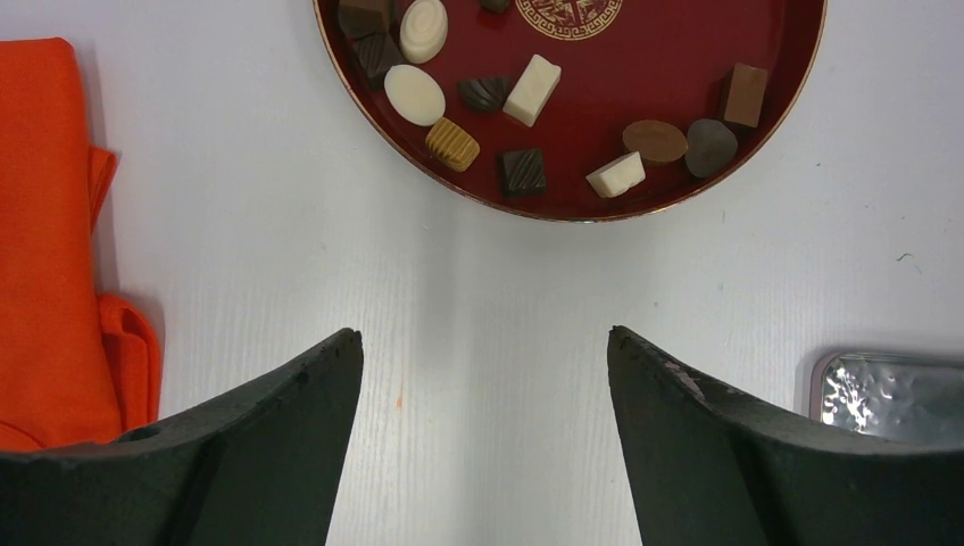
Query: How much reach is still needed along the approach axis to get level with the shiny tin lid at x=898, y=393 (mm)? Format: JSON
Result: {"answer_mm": 55}
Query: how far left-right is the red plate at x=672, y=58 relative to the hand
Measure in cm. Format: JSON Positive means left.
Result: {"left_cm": -12}
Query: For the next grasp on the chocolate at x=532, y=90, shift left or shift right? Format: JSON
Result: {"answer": "right"}
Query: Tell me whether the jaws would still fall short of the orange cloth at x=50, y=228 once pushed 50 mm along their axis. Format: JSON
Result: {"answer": true}
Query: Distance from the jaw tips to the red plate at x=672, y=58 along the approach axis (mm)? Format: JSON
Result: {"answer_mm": 216}
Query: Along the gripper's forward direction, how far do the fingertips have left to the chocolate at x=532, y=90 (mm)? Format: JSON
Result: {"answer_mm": 182}
